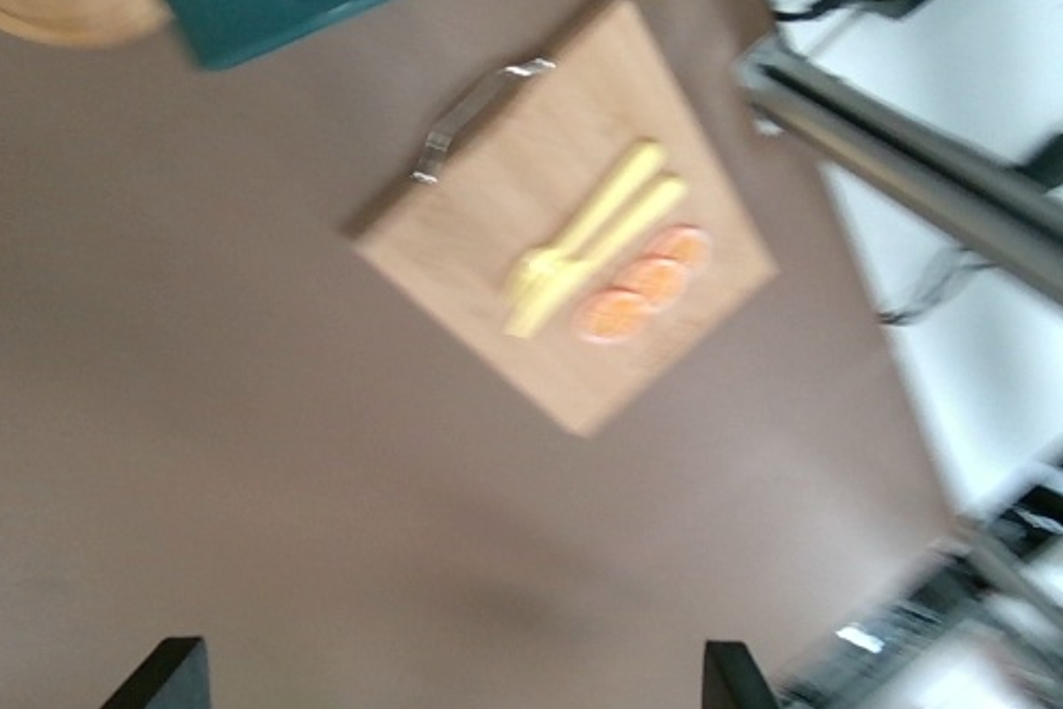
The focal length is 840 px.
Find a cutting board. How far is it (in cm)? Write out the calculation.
Pixel: (446, 238)
Opposite edges: (464, 340), (698, 125)
Size in the image = sqrt((698 - 464)**2 + (340 - 125)**2) = 318 px
Physical size ~ 24.0 cm
Depth = focal length * physical size / size in the image = 840 * 24.0 / 318 = 63.4 cm
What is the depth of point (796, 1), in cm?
61.9
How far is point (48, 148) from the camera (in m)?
0.452
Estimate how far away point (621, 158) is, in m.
0.612
